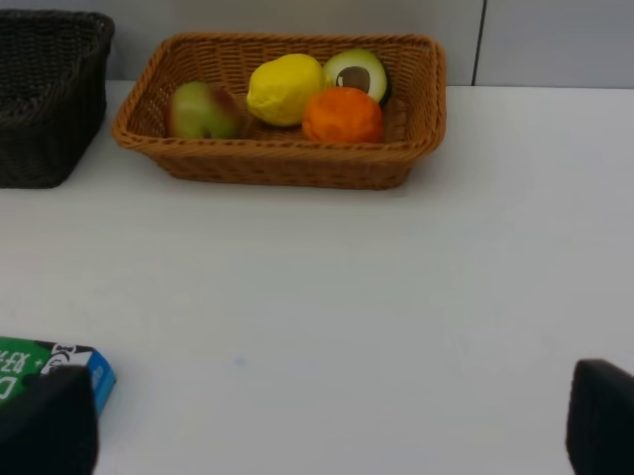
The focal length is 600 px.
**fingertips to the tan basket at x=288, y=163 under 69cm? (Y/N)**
Y

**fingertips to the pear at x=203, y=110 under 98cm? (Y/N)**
Y

